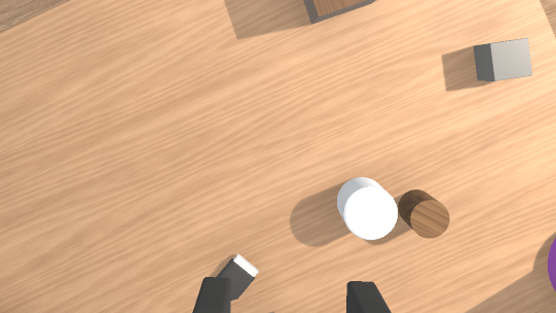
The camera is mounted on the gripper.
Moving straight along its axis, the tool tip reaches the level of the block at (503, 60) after 21.2 cm.
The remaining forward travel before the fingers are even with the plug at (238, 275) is 23.7 cm.
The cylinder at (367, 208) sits 22.1 cm from the gripper's fingertips.
